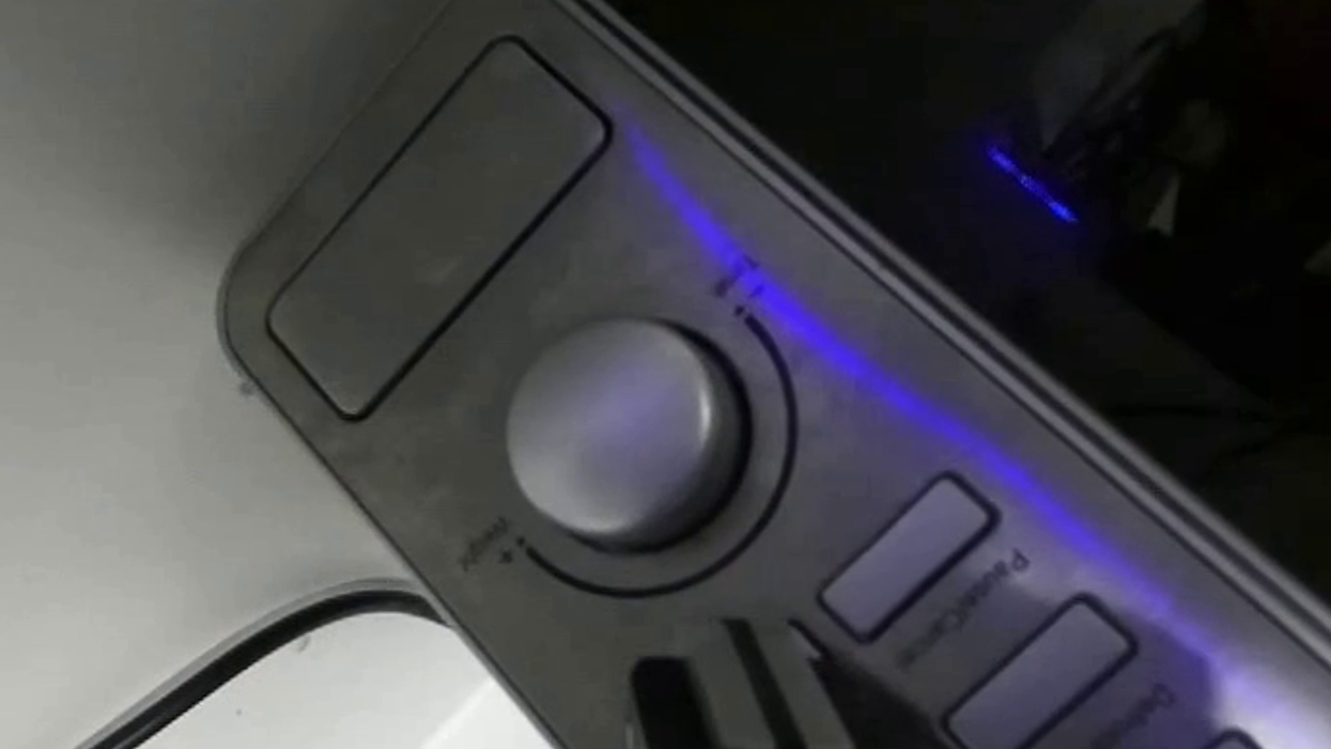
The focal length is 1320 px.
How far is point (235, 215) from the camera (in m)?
0.230
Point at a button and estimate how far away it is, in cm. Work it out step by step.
Position in the image: (908, 556)
Edges: (838, 624), (971, 494)
Span in pixels = √((971 − 838)² + (624 − 494)²) = 186 px
True span ≈ 2.3 cm
Distance from the camera = focal length × true span ÷ span in pixels = 1320 × 2.3 ÷ 186 = 16.3 cm
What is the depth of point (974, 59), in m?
0.172
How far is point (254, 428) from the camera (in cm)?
28.1
